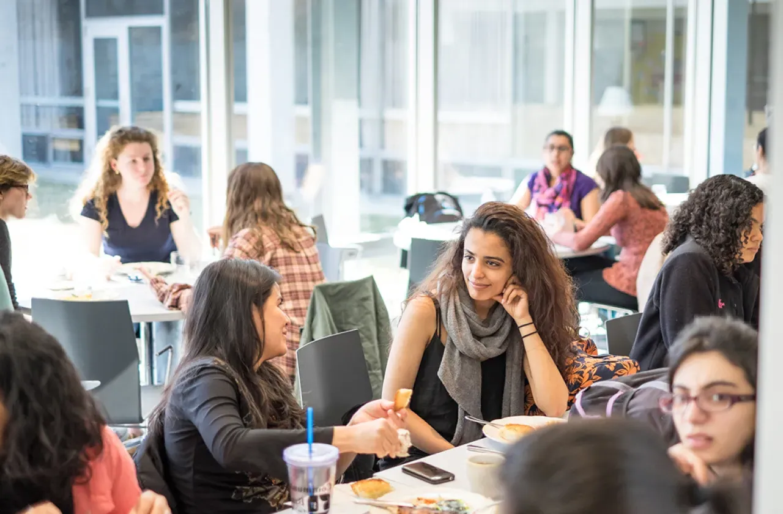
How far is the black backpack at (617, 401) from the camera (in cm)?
202.3
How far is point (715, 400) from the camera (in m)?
1.60
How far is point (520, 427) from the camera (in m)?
2.37
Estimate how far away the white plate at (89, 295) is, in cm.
403.9
